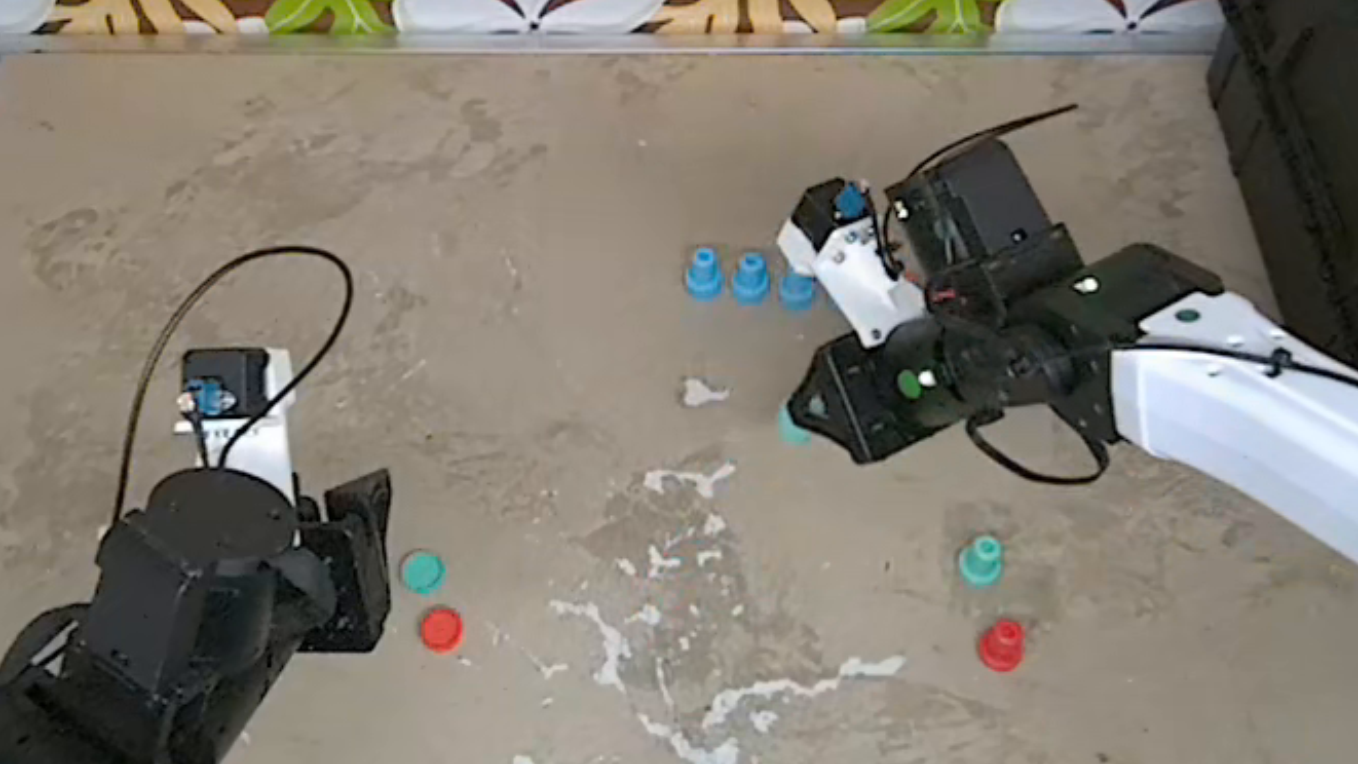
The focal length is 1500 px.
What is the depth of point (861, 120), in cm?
119.1
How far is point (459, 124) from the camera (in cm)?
118.4
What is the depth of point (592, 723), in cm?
88.9
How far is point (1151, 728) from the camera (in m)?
0.890
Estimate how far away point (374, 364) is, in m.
1.045
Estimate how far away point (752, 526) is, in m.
0.967
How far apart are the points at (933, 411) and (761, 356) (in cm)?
29.1
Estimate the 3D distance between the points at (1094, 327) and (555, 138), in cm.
59.4
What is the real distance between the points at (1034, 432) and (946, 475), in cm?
7.2
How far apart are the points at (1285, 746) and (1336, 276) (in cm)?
29.2
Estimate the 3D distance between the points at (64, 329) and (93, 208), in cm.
10.5
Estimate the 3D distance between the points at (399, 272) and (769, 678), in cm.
39.3
